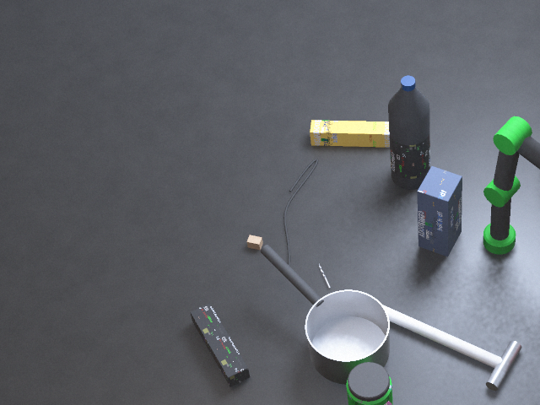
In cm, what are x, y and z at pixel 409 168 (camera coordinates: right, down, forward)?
(30.6, -7.5, 304.6)

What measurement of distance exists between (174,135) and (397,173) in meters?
0.553

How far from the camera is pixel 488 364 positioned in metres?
2.798

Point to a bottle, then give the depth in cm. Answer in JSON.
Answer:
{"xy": [409, 135], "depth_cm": 295.8}

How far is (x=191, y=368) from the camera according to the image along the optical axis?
2.878 m

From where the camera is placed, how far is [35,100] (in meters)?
3.386

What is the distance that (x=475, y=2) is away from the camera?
3442 millimetres

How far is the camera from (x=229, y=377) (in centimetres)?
281.3

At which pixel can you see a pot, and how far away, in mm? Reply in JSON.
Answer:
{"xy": [340, 326], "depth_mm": 2899}

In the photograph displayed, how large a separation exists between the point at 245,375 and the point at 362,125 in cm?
67.9

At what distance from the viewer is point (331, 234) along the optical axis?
3.053 metres

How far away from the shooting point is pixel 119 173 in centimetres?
321.9

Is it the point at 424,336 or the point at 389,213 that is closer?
the point at 424,336

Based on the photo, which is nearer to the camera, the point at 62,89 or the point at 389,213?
the point at 389,213

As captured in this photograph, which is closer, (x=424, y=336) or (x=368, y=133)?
(x=424, y=336)

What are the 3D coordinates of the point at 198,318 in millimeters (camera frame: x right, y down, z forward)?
(-149, 242, 2905)

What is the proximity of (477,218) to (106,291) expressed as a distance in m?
0.824

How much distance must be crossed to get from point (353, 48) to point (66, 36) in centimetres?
72.9

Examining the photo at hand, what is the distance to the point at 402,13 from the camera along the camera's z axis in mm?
3444
